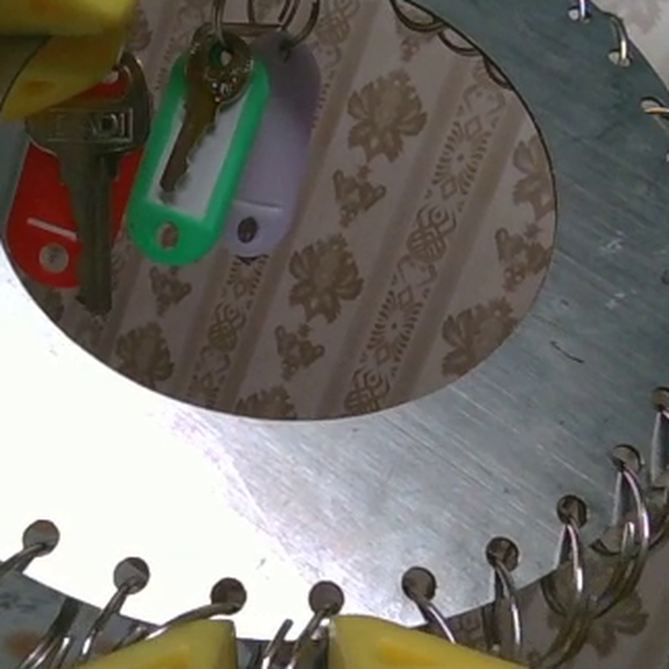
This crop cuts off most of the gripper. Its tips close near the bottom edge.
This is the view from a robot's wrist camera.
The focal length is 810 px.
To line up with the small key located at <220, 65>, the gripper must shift left.
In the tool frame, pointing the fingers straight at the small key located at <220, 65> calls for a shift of 11 mm left and 55 mm up.
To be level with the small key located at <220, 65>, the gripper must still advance 97 mm.
